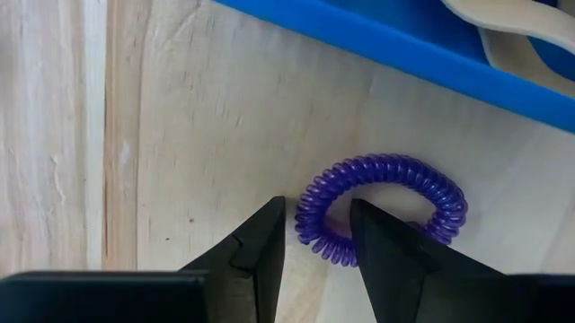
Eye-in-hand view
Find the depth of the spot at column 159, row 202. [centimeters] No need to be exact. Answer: 10
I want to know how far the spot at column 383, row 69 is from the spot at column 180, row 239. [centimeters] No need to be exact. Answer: 9
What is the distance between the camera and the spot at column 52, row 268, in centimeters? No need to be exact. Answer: 11
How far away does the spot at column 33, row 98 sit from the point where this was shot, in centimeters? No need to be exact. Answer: 9
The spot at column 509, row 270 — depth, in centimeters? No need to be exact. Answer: 12
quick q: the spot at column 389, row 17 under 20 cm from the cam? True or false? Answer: True.
